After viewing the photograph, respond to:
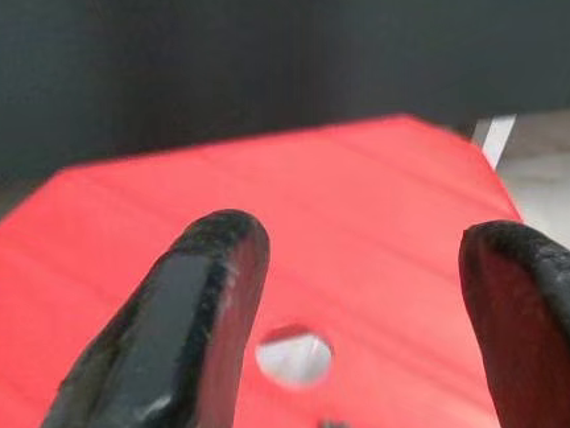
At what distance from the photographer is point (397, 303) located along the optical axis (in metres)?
0.23

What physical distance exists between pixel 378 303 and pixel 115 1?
1.130 ft

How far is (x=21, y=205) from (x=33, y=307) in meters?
0.07

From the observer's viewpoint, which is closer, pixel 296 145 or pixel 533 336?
pixel 533 336

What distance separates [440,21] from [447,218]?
0.987 feet

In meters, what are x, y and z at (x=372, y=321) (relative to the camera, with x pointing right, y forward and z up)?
(0.039, 0.228, -0.047)

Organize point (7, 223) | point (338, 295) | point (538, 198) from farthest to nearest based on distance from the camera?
point (538, 198) → point (7, 223) → point (338, 295)

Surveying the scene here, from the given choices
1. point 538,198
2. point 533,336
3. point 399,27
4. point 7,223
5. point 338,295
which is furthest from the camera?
point 538,198

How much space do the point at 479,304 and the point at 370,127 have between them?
238mm

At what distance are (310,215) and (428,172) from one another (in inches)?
2.85

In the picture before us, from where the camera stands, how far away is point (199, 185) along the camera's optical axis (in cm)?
28.9

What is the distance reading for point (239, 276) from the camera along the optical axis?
0.08 metres

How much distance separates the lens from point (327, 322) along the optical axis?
229 millimetres

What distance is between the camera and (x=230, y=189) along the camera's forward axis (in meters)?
0.29

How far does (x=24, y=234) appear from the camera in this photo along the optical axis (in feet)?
0.90

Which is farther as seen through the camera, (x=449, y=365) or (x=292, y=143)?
(x=292, y=143)

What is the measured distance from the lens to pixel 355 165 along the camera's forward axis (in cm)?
29.4

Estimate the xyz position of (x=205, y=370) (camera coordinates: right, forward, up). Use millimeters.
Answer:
(-9, 61, -18)

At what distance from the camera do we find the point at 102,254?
262mm

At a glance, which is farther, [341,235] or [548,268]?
[341,235]

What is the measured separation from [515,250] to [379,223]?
0.630 feet

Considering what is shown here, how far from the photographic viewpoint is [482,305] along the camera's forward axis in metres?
0.09

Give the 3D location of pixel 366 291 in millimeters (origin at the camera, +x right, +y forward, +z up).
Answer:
(37, 239, -35)
